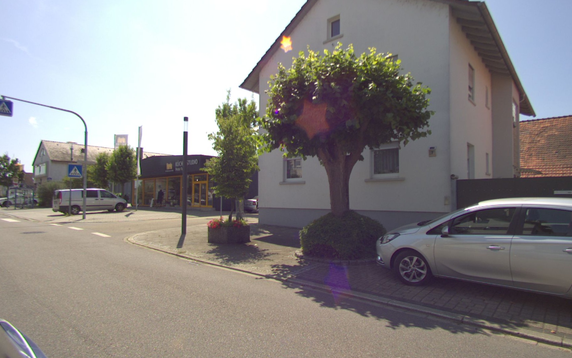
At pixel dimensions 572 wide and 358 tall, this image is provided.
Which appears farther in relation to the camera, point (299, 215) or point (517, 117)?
point (517, 117)

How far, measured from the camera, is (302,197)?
13.3m

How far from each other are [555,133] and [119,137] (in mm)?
37097

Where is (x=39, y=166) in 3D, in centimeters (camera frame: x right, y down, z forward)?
(-4659, -235, 6185)

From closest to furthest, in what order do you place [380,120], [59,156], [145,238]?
[380,120] < [145,238] < [59,156]

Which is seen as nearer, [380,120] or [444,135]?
[380,120]

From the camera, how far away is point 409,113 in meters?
7.29

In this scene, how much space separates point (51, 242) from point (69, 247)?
5.87 ft

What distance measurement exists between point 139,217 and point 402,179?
1932 centimetres

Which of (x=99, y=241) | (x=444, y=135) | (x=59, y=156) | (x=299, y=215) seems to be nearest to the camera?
(x=444, y=135)

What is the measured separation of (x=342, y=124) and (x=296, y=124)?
1.34 m

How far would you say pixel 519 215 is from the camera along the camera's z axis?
466 cm

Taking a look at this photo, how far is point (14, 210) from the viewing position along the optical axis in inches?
1348

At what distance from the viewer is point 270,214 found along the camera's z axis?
47.7ft

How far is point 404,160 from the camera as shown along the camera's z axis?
34.6 feet

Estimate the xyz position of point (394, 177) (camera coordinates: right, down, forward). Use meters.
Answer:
(3.62, -0.04, 10.91)

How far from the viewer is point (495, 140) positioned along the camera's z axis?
1458 centimetres

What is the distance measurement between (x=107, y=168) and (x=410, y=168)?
26.1 m

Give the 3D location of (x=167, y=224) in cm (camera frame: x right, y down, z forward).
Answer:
(-638, 236, 1763)

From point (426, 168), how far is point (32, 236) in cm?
1454

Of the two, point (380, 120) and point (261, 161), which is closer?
point (380, 120)

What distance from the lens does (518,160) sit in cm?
1587

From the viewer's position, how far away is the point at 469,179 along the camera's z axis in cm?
1106
